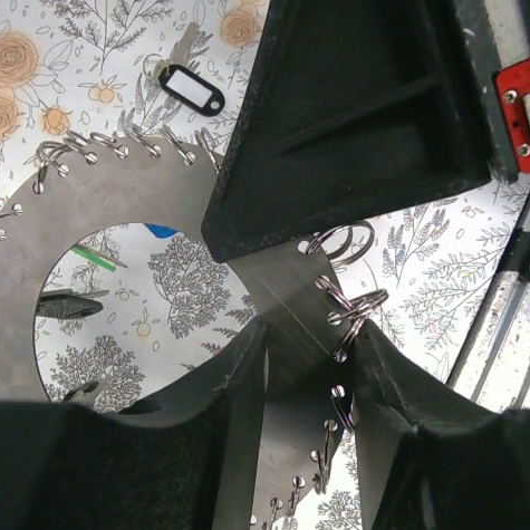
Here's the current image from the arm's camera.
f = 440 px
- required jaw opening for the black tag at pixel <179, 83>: 0.022 meters
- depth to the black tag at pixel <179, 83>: 0.298 meters
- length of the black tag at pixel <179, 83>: 0.049 meters
